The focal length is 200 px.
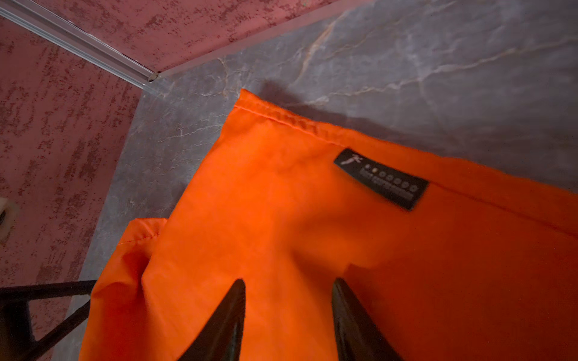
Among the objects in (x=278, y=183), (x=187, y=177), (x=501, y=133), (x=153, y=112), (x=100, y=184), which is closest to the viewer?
(x=501, y=133)

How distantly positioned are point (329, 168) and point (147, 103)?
1.345 feet

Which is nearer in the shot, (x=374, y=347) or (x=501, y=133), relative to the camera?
(x=374, y=347)

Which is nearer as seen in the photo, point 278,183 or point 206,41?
point 278,183

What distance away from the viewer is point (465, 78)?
92mm

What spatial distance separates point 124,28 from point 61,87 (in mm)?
185

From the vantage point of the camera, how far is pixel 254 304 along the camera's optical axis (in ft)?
0.387

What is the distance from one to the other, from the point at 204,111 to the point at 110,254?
0.264 metres

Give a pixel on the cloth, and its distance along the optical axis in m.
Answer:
[312, 234], 0.107 m

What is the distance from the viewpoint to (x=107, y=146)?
1.441 feet

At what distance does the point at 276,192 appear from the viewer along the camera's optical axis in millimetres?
126

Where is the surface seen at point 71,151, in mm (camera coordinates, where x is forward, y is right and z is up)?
(398, -421, 43)

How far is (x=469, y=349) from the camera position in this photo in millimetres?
68

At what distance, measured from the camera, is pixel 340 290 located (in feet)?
0.275

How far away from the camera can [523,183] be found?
0.070 m

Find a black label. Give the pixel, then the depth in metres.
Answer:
[381,178], 0.097 metres

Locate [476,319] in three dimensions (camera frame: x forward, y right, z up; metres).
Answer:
(0.069, 0.065, -0.046)

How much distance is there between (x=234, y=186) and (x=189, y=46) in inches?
11.08

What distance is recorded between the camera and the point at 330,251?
3.95 inches
